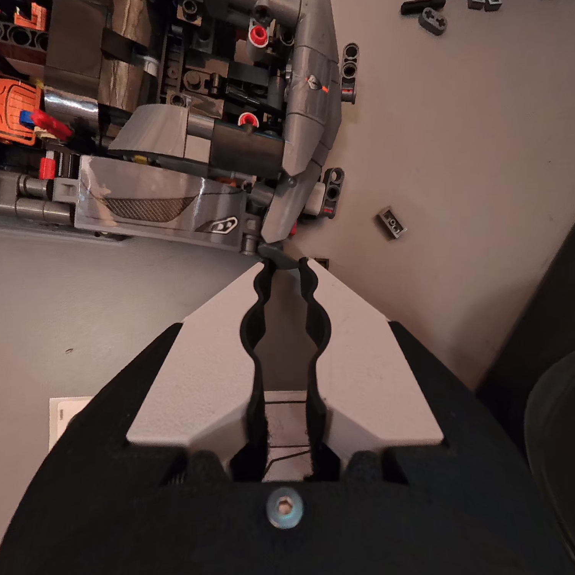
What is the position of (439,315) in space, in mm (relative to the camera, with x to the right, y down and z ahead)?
(85, 16, 172)

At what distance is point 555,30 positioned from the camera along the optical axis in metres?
0.186

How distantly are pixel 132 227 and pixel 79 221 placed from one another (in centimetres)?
1.6

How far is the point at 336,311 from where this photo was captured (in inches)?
3.91

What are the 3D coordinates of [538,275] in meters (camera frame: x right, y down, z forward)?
(0.149, -0.007, 0.183)

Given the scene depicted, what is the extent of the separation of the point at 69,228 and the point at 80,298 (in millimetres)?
31

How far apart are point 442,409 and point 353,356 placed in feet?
0.078

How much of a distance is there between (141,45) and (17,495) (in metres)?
0.192

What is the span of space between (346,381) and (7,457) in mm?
161

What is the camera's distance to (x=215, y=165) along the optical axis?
0.106 meters

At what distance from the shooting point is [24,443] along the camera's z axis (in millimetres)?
136

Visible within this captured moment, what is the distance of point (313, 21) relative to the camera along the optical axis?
0.114m

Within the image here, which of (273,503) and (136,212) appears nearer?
(273,503)

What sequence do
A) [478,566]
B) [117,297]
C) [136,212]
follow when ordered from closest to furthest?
[478,566]
[136,212]
[117,297]

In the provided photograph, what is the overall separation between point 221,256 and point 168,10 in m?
0.094

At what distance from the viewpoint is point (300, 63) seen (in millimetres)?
114

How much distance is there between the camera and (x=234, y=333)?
0.090 meters

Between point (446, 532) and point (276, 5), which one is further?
point (276, 5)

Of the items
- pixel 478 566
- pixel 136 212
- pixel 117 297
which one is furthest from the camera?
pixel 117 297

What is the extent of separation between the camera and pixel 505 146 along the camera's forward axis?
179 mm

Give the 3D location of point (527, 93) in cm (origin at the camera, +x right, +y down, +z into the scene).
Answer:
(14.0, -11.3, 18.2)

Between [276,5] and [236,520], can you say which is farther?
[276,5]

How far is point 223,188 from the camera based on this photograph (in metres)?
0.112
